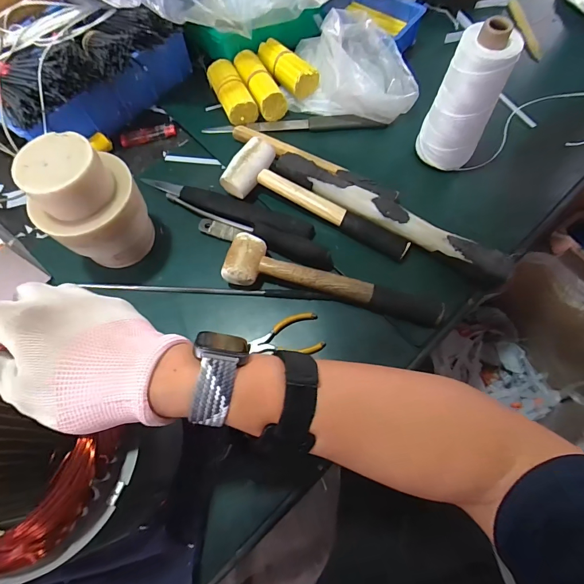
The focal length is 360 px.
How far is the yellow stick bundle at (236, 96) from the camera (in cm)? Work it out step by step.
Endpoints: (215, 61), (249, 123)
Physical size ≈ 11.1 cm
Size in pixels = sqrt((249 - 215)^2 + (123 - 61)^2) = 71 px
Depth = focal length * physical size / size in pixels = 360 * 11.1 / 71 = 56.3 cm
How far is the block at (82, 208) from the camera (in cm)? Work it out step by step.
Endpoints: (15, 156), (154, 242)
Physical size ≈ 19.2 cm
Size in pixels = sqrt((154 - 15)^2 + (242 - 156)^2) = 163 px
Depth = focal length * physical size / size in pixels = 360 * 19.2 / 163 = 42.4 cm
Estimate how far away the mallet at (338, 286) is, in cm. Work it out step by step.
Endpoints: (227, 250), (437, 327)
Physical size ≈ 26.5 cm
Size in pixels = sqrt((437 - 227)^2 + (327 - 250)^2) = 224 px
Depth = focal length * physical size / size in pixels = 360 * 26.5 / 224 = 42.6 cm
